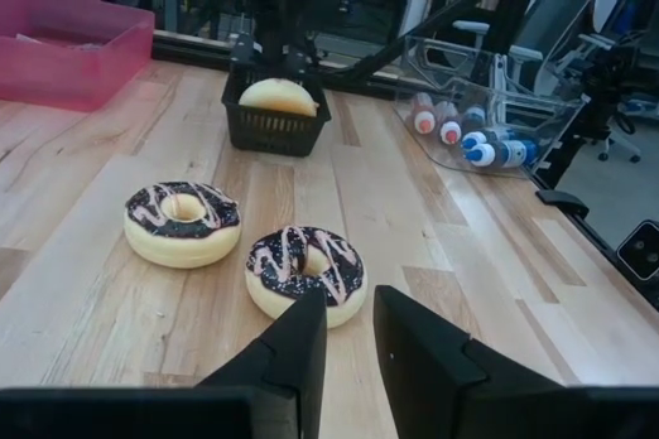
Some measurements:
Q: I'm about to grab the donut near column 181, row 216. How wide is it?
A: 78 mm
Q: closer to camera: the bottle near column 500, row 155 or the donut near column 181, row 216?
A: the donut
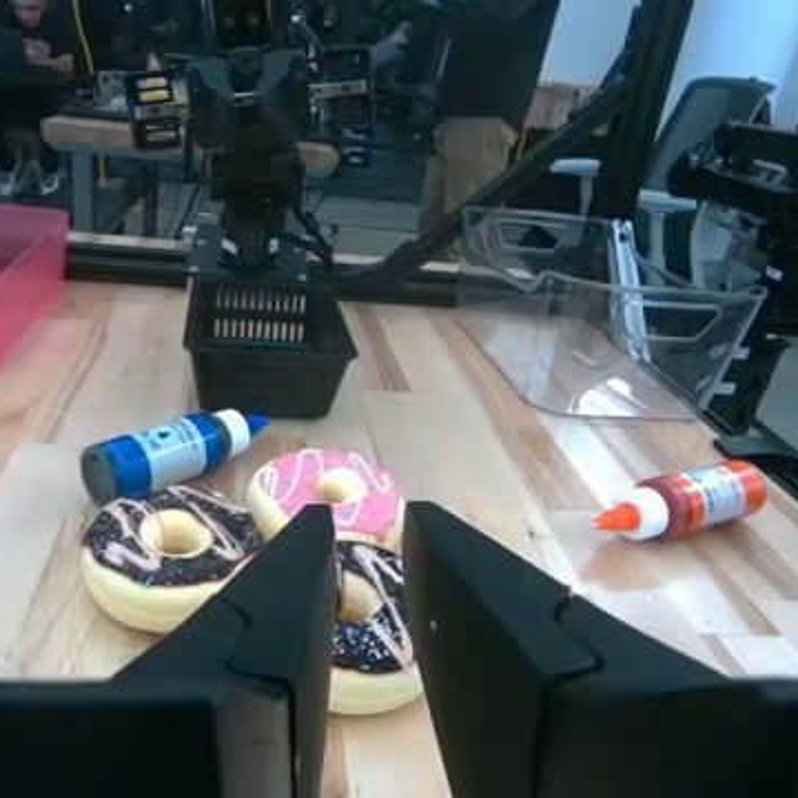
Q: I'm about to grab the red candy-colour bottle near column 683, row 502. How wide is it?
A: 33 mm
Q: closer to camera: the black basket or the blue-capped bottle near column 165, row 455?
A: the blue-capped bottle
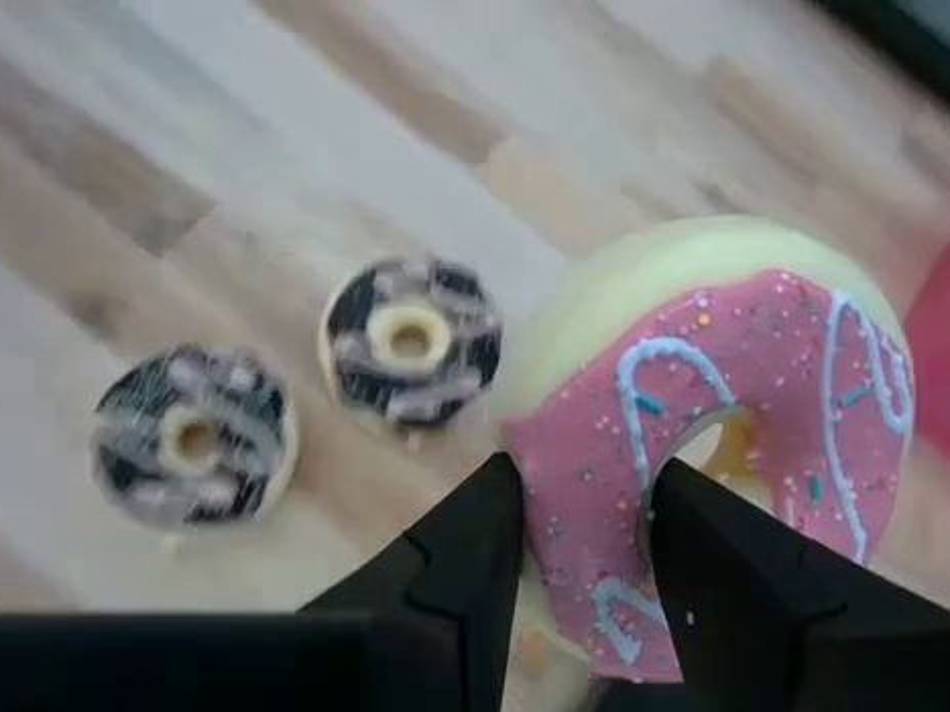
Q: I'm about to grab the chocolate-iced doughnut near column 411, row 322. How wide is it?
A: 79 mm
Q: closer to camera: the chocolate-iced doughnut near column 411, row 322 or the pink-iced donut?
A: the pink-iced donut
